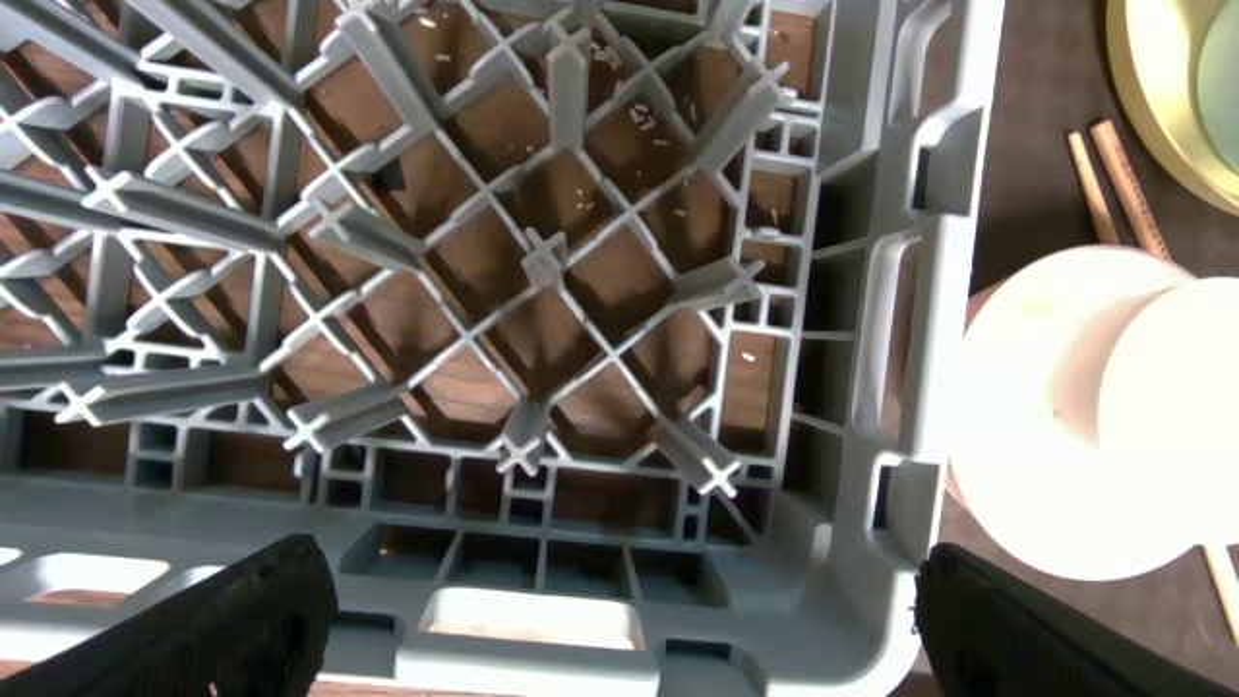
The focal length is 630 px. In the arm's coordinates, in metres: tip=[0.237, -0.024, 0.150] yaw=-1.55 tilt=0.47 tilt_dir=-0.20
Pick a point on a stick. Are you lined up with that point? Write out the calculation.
Stick: pixel (1104, 223)
Where the gripper would land: (578, 434)
Gap right in the picture: about 0.222 m
Gap up in the picture: about 0.088 m
Picture right, in the arm's axes = (cos(yaw), sin(yaw)) = (cos(-1.55), sin(-1.55)) = (0.021, -1.000)
Picture up, in the arm's axes = (-sin(yaw), cos(yaw)) = (1.000, 0.021)
Move = gap right * picture right + gap up * picture up = 0.222 * (0.021, -1.000) + 0.088 * (1.000, 0.021) = (0.093, -0.220) m
New position = tip + move = (0.237, -0.024) + (0.093, -0.220) = (0.330, -0.244) m
Distance to move = sqrt(0.093^2 + (-0.220)^2) = 0.239 m
Lined up (within 0.02 m)? 0.239 >= 0.02, so no
